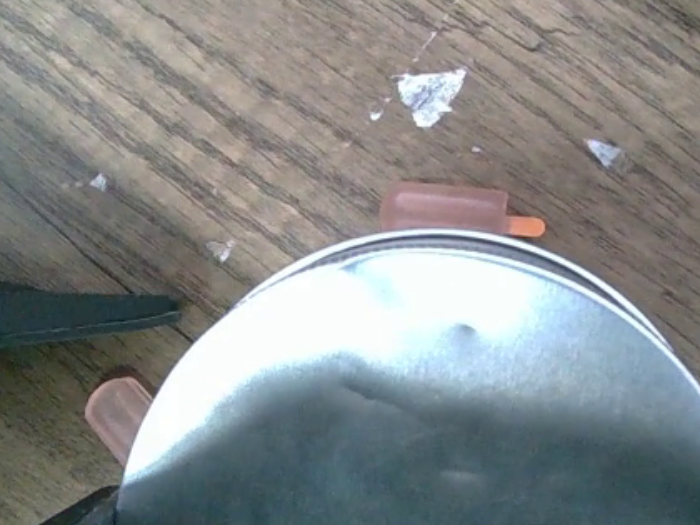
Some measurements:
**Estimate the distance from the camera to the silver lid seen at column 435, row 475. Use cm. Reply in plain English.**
From where the picture was taken, the silver lid seen at column 435, row 475 is about 7.7 cm away.

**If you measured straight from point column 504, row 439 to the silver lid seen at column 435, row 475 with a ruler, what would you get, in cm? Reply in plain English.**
The direct distance between point column 504, row 439 and the silver lid seen at column 435, row 475 works out to 0.9 cm.

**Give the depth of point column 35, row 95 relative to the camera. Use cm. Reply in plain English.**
Seen from the camera, point column 35, row 95 lies at a depth of 16.4 cm.

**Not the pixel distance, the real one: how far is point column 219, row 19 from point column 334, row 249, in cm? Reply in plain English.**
The estimated distance from point column 334, row 249 to point column 219, row 19 is 8.8 cm.

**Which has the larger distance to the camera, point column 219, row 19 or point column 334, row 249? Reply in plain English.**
From the camera's viewpoint, the farther of point column 219, row 19 and point column 334, row 249 is point column 219, row 19.

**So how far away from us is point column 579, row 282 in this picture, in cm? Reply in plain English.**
The camera depth at point column 579, row 282 is 7.5 cm.

